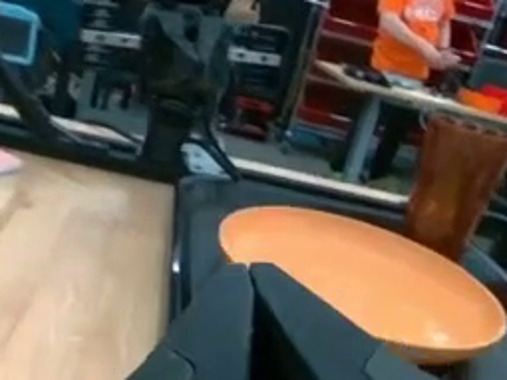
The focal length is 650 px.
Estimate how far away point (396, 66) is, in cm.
323.2
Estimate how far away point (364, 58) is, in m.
3.774
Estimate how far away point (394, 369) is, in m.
0.068
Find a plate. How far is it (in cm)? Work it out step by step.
Position in the image: (406, 293)
Edge pixels: (247, 209), (491, 343)
Span in the image = √((491 - 247)² + (343 - 209)²) = 278 px
True span ≈ 23.5 cm
Depth = focal length × true span / span in the image = 650 × 23.5 / 278 = 54.9 cm
